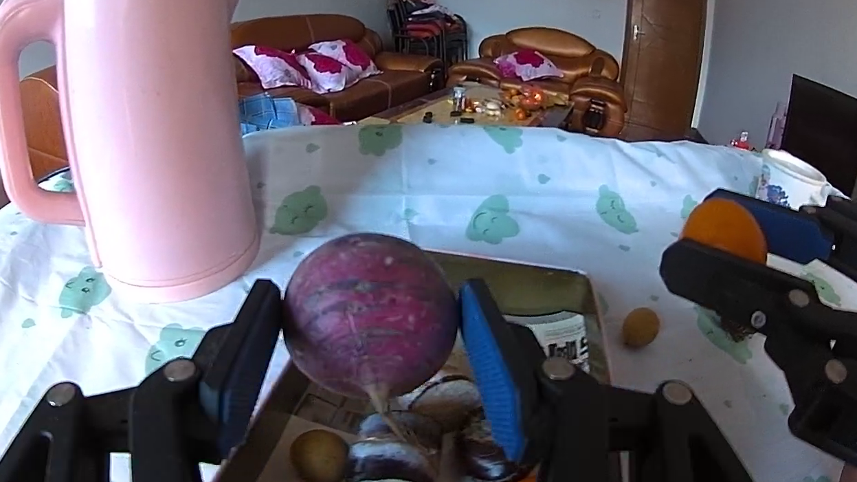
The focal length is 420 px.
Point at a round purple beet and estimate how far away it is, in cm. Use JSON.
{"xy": [371, 311], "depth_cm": 10.0}
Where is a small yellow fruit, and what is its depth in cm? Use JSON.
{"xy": [642, 324], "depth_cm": 21.9}
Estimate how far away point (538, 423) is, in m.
0.066
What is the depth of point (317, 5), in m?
3.489
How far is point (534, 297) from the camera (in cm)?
24.8
